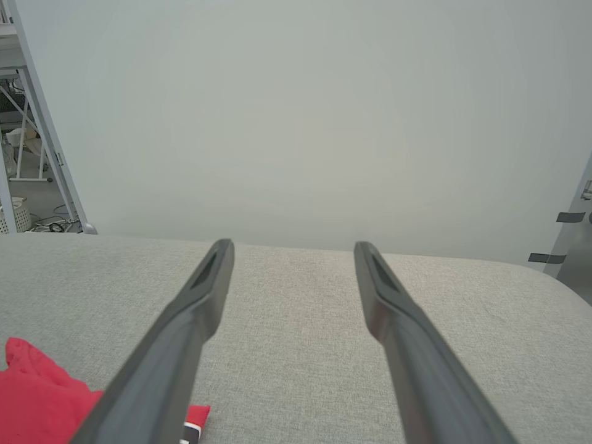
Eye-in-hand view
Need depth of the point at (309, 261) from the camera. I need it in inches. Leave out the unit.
18.7
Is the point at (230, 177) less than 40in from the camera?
Yep
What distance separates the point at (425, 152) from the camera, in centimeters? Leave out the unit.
58.4
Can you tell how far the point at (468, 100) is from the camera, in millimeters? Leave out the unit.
530
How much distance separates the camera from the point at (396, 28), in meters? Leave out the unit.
0.506
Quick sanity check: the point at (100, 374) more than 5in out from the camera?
Yep
